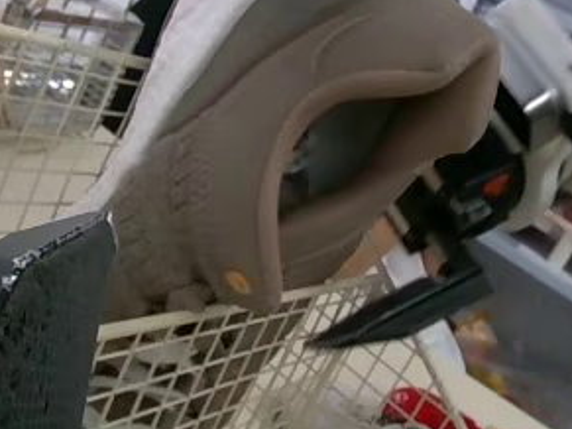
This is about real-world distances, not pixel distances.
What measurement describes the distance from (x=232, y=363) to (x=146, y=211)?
70 millimetres

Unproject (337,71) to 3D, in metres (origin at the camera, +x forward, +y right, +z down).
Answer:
(0.224, 0.015, -0.042)

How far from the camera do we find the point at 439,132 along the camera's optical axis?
251 mm

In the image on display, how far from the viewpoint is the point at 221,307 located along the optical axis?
24.7 cm

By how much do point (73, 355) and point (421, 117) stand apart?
18.3 cm

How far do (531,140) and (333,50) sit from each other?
0.128 metres

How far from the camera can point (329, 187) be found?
25.6cm

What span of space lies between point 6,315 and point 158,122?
176mm

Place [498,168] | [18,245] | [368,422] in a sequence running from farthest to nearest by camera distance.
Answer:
[368,422] → [498,168] → [18,245]

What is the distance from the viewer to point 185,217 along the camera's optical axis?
0.772ft

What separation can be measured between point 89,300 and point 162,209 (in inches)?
5.83

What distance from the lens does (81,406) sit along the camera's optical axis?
90mm

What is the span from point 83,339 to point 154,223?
0.504ft

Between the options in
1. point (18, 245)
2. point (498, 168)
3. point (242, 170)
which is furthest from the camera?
point (498, 168)

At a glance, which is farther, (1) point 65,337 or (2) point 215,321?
(2) point 215,321

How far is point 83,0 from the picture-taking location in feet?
2.428

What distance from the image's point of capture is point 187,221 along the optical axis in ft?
0.771

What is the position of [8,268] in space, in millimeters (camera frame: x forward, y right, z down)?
(75, -26, 5)

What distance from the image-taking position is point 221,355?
27.1cm

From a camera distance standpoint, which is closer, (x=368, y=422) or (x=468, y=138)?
(x=468, y=138)

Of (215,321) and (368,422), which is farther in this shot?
(368,422)

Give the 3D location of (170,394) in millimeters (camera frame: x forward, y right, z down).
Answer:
(260, -38, 59)

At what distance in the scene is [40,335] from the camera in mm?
78
